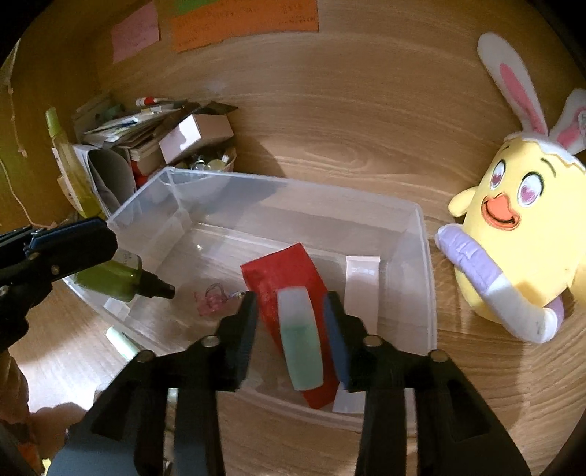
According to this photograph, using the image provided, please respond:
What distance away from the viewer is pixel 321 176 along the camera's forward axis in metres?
0.28

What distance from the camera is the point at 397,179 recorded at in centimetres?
24.4

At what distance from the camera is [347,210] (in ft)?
0.60

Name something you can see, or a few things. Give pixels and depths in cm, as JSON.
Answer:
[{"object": "small pink trinket", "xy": [211, 298], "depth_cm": 18.8}, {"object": "white flat pack", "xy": [361, 282], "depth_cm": 18.8}, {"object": "wooden desk", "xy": [366, 121], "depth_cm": 21.2}, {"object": "black cap", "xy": [155, 286], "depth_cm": 16.3}, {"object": "red packet", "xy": [289, 271], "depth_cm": 17.8}, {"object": "white-and-mint tube", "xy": [300, 341], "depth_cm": 12.7}]

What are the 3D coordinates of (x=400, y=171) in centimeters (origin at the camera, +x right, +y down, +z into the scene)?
(13.2, -8.5, 23.6)

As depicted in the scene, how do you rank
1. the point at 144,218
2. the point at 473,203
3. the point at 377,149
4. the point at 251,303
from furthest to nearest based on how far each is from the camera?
the point at 377,149 → the point at 144,218 → the point at 473,203 → the point at 251,303

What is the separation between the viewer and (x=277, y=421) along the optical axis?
12.1 centimetres

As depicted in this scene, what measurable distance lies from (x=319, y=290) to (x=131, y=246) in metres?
0.18

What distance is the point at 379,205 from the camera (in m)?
0.17

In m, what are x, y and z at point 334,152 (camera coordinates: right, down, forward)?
(0.055, -0.110, 0.253)

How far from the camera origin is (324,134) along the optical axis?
9.52 inches

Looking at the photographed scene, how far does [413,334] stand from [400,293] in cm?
5.1

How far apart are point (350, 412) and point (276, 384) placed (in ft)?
0.19

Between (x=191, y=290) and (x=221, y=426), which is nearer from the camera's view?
(x=221, y=426)

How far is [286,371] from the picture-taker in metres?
0.15

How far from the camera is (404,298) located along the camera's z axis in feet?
0.48

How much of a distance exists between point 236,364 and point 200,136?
0.768 feet

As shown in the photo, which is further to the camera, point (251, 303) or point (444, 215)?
point (444, 215)
